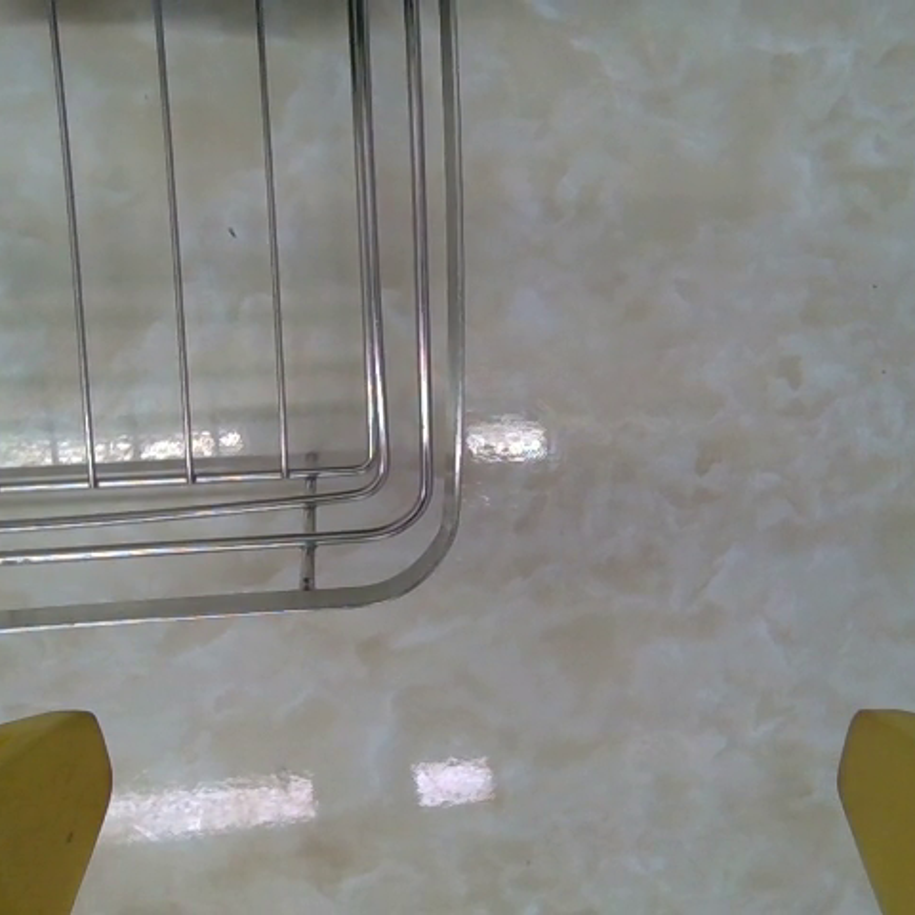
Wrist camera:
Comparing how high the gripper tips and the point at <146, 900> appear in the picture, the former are higher.
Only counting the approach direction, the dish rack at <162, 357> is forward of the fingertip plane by 0.18 m.
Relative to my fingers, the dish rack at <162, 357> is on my left.
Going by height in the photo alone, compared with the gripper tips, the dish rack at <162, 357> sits higher.
